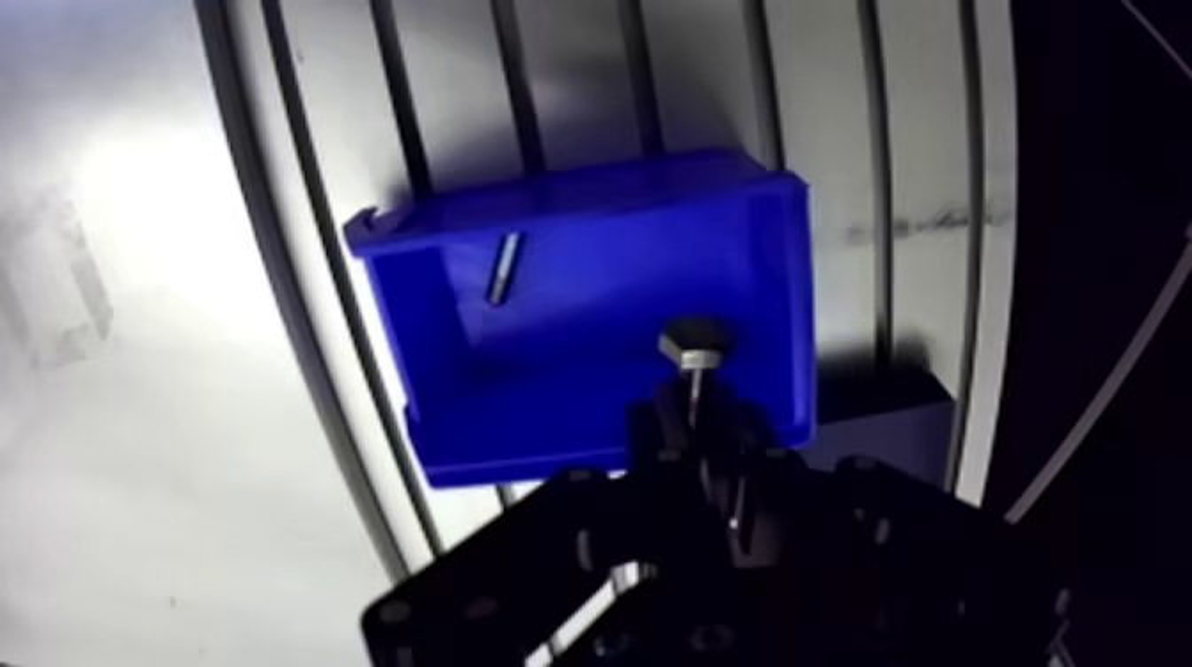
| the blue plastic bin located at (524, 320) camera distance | 307 mm |
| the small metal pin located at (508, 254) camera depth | 284 mm |
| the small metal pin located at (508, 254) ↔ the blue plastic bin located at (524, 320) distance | 36 mm |
